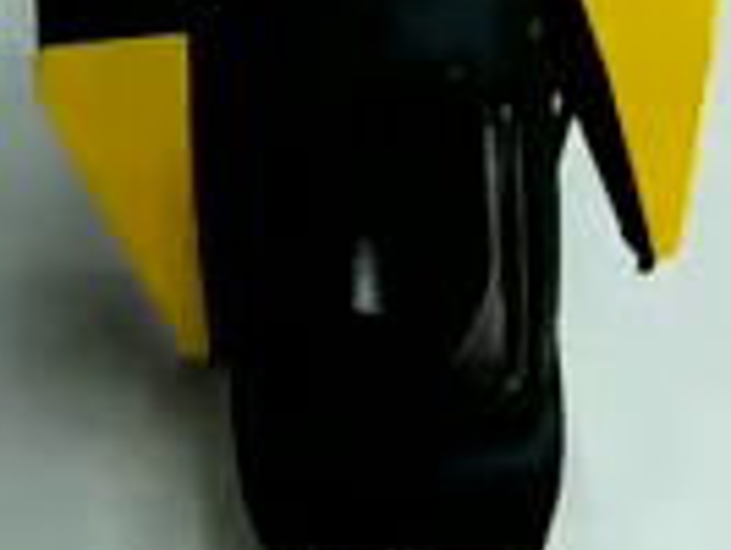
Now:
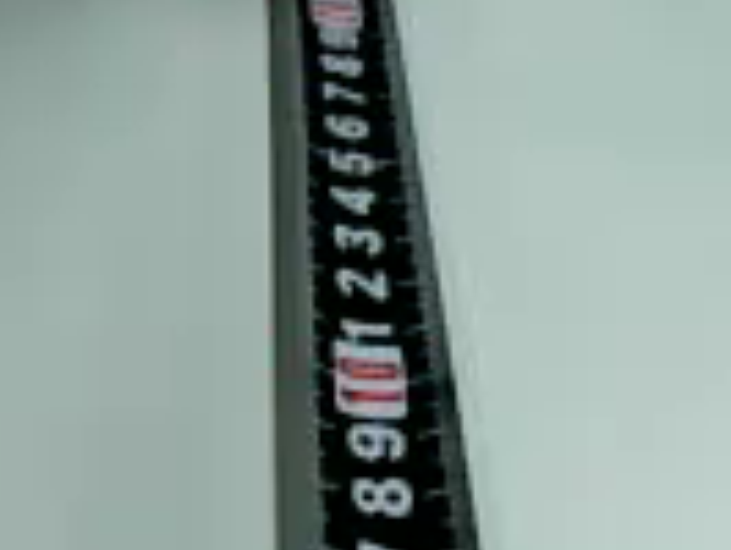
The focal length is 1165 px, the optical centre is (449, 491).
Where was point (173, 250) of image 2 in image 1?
out of view
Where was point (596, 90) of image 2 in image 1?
out of view
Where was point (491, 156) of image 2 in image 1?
out of view
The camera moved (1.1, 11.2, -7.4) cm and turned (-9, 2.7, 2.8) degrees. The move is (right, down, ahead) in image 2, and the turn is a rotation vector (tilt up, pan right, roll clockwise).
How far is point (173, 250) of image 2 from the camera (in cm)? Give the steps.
Same point in image 1: out of view, so can't triangulate
Estimated depth ~ 19.7 cm
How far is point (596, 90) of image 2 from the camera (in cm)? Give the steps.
Same point in image 1: out of view, so can't triangulate
Estimated depth ~ 21.9 cm
